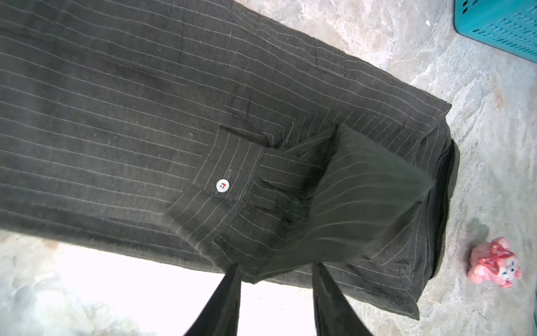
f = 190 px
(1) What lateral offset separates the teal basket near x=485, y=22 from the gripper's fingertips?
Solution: 11.7 inches right.
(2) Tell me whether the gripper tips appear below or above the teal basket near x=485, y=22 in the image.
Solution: Below.
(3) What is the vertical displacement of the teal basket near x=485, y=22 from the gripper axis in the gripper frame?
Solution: 5.4 inches up.
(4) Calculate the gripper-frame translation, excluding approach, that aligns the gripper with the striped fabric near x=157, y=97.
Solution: 4.2 inches left, then 2.4 inches up.
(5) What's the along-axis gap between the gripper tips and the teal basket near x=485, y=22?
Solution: 9.9 inches.
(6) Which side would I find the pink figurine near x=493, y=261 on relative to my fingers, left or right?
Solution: Right.
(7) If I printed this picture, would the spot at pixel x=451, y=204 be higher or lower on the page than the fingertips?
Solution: Higher.
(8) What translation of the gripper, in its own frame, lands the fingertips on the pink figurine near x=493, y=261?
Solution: 11.5 inches right, then 5.2 inches down, then 4.1 inches forward.
